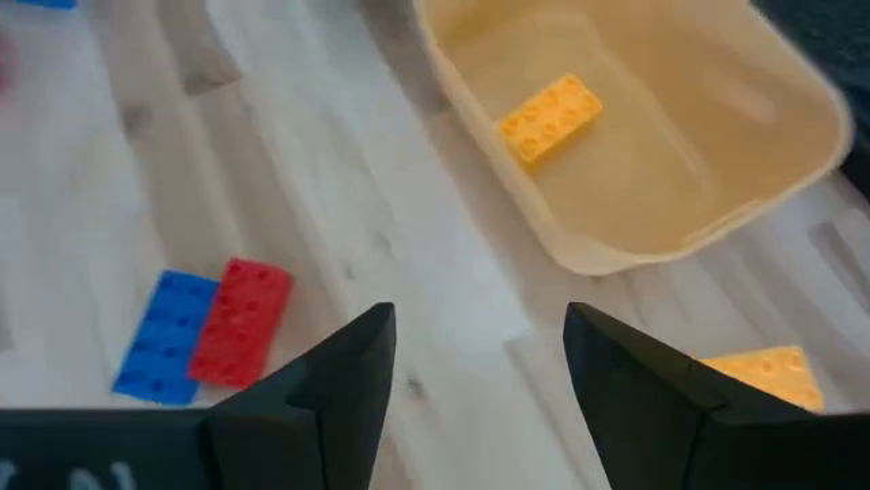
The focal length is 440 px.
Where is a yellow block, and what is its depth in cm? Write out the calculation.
Location: (549, 119)
Edge pixels: (535, 97), (566, 140)
Size in the image = sqrt((566 - 535)^2 + (140 - 97)^2) = 53 px
True size: about 3.3 cm
Distance = focal length * true size / size in the image = 440 * 3.3 / 53 = 27.4 cm
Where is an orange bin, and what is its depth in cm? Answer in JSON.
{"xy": [639, 162], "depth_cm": 27.5}
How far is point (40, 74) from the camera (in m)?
0.292
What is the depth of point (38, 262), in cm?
25.2
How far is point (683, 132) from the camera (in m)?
0.277
